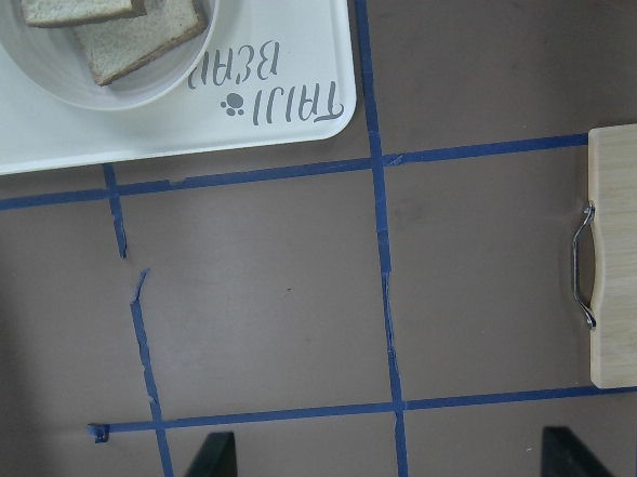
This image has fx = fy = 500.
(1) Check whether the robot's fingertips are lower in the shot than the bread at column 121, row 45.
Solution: yes
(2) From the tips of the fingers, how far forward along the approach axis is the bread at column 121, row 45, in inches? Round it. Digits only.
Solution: 11
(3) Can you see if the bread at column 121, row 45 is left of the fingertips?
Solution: yes
